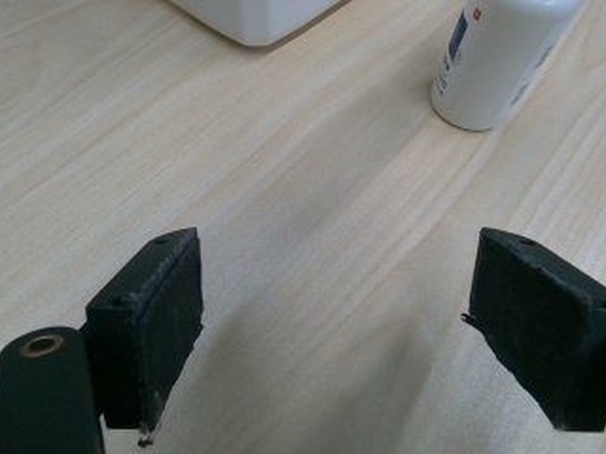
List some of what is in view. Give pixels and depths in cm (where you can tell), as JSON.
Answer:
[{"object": "bin", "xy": [260, 19]}, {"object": "bottle", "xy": [495, 57], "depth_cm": 12.9}]

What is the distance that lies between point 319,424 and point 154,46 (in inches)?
6.24

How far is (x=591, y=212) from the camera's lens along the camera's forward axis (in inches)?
5.61

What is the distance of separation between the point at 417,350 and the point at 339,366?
2.3 cm

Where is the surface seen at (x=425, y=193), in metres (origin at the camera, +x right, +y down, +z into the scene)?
(0.042, -0.012, 0.143)

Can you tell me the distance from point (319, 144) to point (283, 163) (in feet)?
0.052

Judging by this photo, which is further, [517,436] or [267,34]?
[267,34]

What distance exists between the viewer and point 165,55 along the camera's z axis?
6.68 inches

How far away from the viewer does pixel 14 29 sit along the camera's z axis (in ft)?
0.573

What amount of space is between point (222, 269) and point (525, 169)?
11.4 cm

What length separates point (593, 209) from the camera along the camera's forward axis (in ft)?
0.470

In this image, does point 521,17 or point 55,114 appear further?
point 55,114

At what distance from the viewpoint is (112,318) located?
0.063 meters

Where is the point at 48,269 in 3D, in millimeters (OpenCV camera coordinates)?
(-78, 13, 125)

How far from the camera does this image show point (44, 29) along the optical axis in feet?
0.576

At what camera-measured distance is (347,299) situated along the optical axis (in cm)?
12.4

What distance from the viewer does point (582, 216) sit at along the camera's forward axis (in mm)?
142

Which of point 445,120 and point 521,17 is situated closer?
point 521,17
